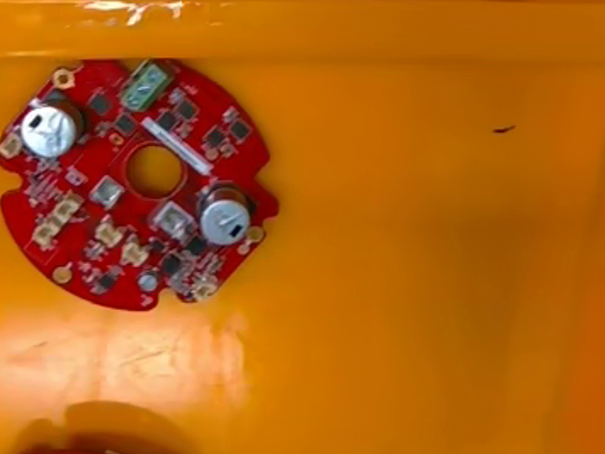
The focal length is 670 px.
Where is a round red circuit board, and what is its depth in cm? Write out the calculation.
Pixel: (85, 221)
Endpoints: (38, 92), (232, 273)
Apparent size = √((232 - 38)² + (273 - 92)²) = 265 px
Actual size ≈ 9.2 cm
Depth = focal length · actual size / apparent size = 670 · 9.2 / 265 = 23.3 cm
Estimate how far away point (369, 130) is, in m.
0.24
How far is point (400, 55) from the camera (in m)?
0.16
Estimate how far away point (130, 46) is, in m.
0.16
